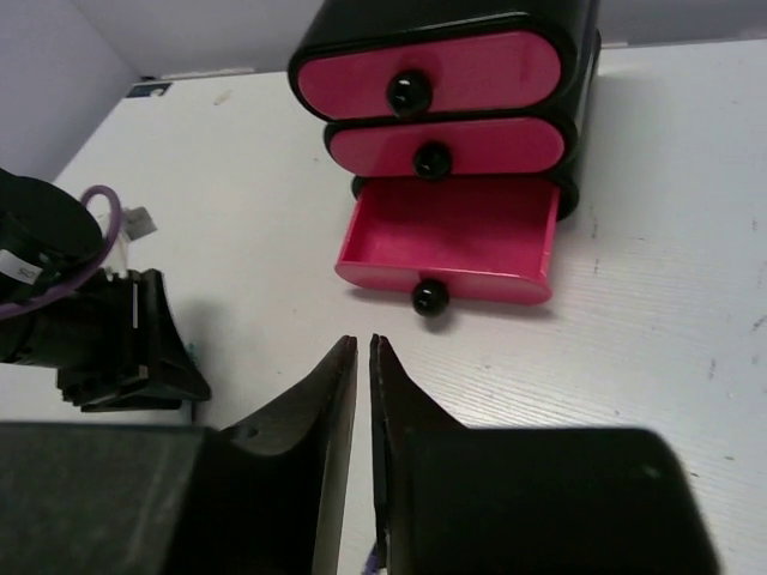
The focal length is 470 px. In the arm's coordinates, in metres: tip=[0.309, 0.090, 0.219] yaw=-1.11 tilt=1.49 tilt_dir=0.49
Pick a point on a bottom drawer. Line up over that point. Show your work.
Bottom drawer: at (461, 228)
Spot straight below the gripper: (479, 485)
Offset right in the picture ≈ 0.008 m, ignoring height (the point only appears left of the landing spot because of the viewpoint)
Offset up in the picture ≈ 0.210 m
Picture right, in the arm's axes = (cos(yaw), sin(yaw)) = (cos(-1.11), sin(-1.11)) = (0.445, -0.896)
Picture up, in the arm's axes = (-sin(yaw), cos(yaw)) = (0.896, 0.445)
Move = offset right × picture right + offset up × picture up = 0.008 × (0.445, -0.896) + 0.210 × (0.896, 0.445) = (0.192, 0.086) m
New position = tip + move = (0.309, 0.090) + (0.192, 0.086) = (0.501, 0.176) m
Length of the move = √(0.192² + 0.086²) = 0.210 m
Lined up before moving (within 0.02 m)? 0.210 ≥ 0.02, so no
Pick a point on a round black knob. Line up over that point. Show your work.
Round black knob: at (408, 90)
Spot straight below the gripper: (479, 485)
Offset right in the picture ≈ 0.006 m, ignoring height (the point only appears left of the landing spot because of the viewpoint)
Offset up in the picture ≈ 0.200 m
Picture right, in the arm's axes = (cos(yaw), sin(yaw)) = (cos(-1.11), sin(-1.11)) = (0.445, -0.896)
Picture up, in the arm's axes = (-sin(yaw), cos(yaw)) = (0.896, 0.445)
Move = offset right × picture right + offset up × picture up = 0.006 × (0.445, -0.896) + 0.200 × (0.896, 0.445) = (0.182, 0.084) m
New position = tip + move = (0.309, 0.090) + (0.182, 0.084) = (0.491, 0.174) m
Length of the move = √(0.182² + 0.084²) = 0.200 m
Lined up before moving (within 0.02 m)? 0.200 ≥ 0.02, so no
